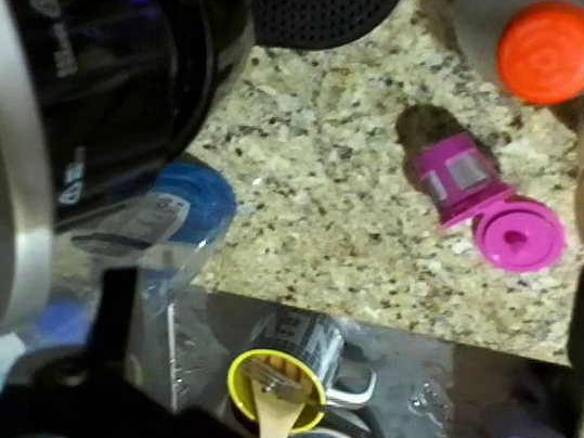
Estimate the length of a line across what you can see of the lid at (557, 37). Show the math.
True size ≈ 3.1 cm
Edges: (523, 98), (576, 5)
Apparent size = √((576 - 523)² + (98 - 5)²) = 107 px
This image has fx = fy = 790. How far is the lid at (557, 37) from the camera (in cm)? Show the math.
Depth = focal length · true size / apparent size = 790 · 3.1 / 107 = 22.9 cm
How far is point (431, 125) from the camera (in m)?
0.500
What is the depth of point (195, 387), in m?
0.867
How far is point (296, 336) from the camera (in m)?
0.750
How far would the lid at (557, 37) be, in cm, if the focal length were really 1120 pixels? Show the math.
Depth = focal length · true size / apparent size = 1120 · 3.1 / 107 = 32.4 cm
